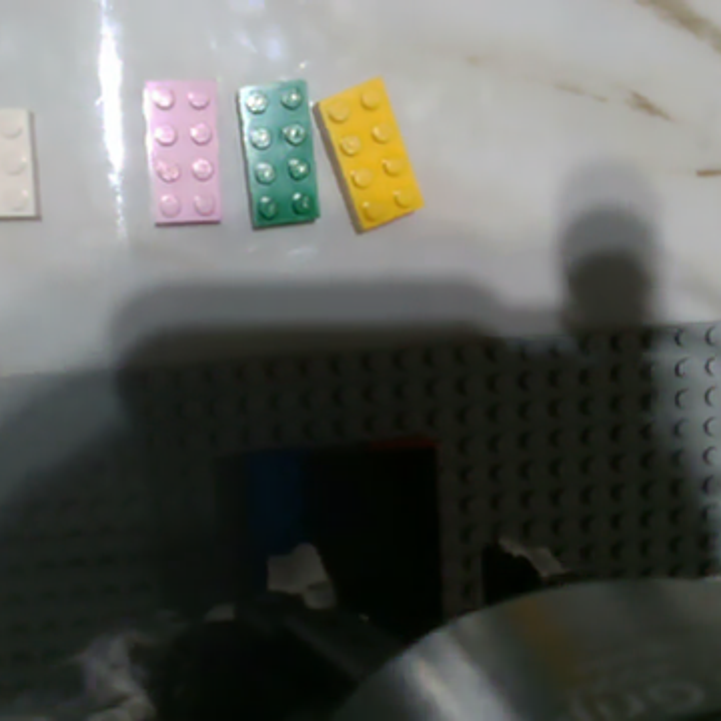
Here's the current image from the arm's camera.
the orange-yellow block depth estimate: 214 millimeters.
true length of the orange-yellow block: 32 millimeters.
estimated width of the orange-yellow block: 17 millimeters.
